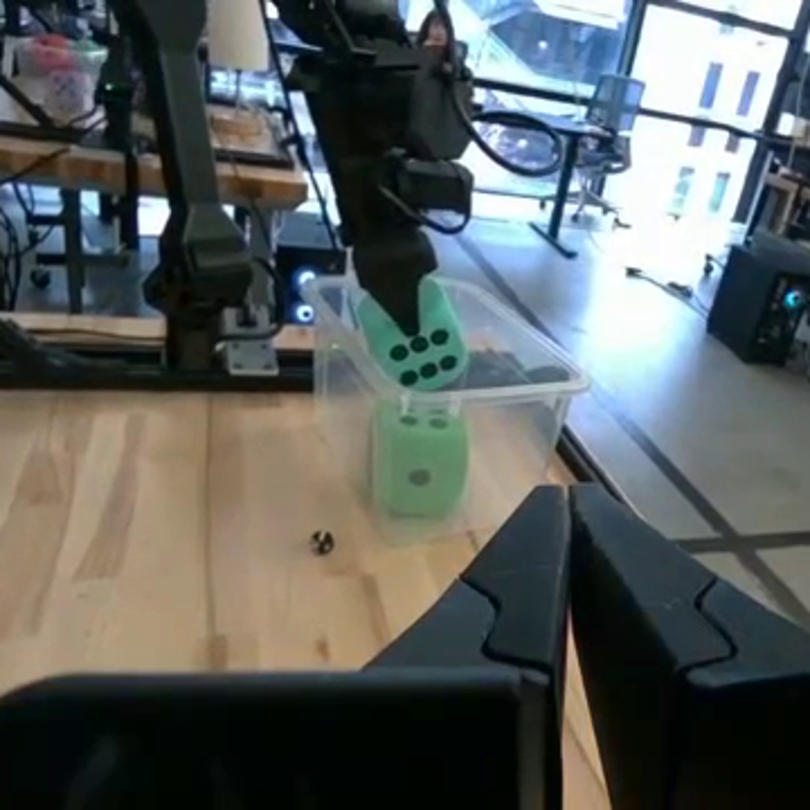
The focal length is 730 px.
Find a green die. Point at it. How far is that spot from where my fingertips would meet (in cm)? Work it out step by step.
Where the fingertips would meet: at (582, 520), depth ≈ 10.9 cm
Green die: at (417, 439), depth ≈ 55.3 cm
Ahead = object depth - fingertip depth = 55.3 - 10.9 = 44.4 cm
Right of the fingertips ≈ -8.2 cm
Down from the fingertips ≈ 1.4 cm
Straight-line distance = √(ahead² + right² + down²) = √(44.4² + (-8.2)² + 1.4²) = 45.2 cm
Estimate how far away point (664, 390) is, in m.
3.072
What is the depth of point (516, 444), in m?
0.603
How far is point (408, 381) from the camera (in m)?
0.583
